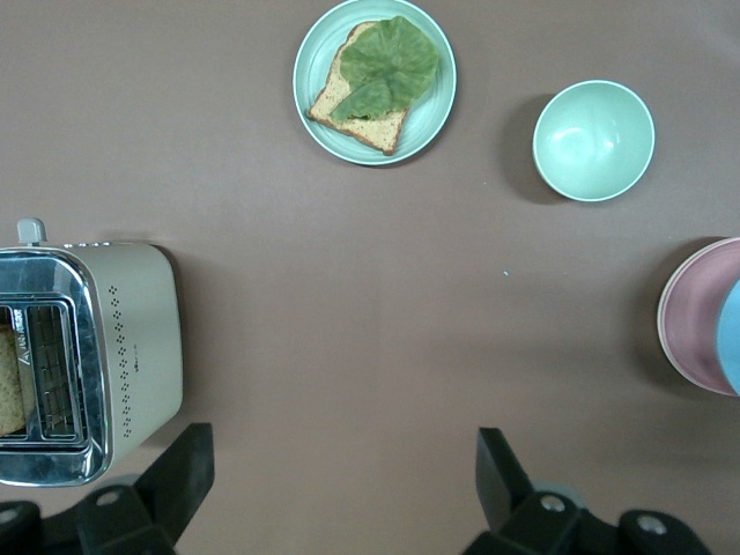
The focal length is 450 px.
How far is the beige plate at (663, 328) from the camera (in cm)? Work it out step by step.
Actual span ≈ 16.3 cm
Edge pixels: (696, 385), (699, 250)
Apparent span = sqrt((699 - 696)^2 + (385 - 250)^2) = 135 px
Depth = focal length * actual span / apparent span = 450 * 16.3 / 135 = 54.3 cm
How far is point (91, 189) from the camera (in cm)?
59.9
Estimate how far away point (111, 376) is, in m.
0.463
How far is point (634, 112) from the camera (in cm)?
50.9
